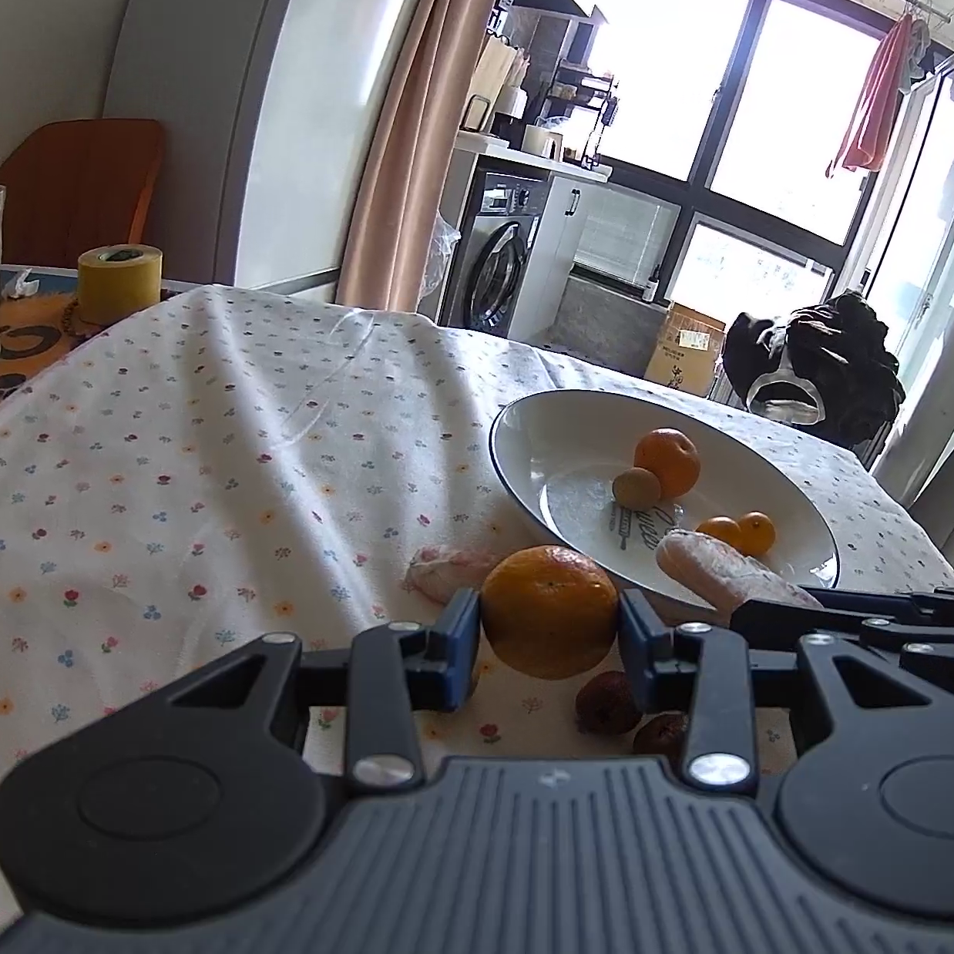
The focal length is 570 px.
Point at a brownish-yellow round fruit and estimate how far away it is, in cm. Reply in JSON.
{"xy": [757, 528], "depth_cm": 31.9}
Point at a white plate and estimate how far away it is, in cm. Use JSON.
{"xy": [559, 448], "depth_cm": 34.5}
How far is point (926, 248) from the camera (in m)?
1.540
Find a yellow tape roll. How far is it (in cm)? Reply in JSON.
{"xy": [119, 277], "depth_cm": 34.0}
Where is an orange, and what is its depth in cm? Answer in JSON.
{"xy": [547, 604], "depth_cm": 13.0}
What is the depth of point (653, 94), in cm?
241.5
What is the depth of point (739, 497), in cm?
36.2
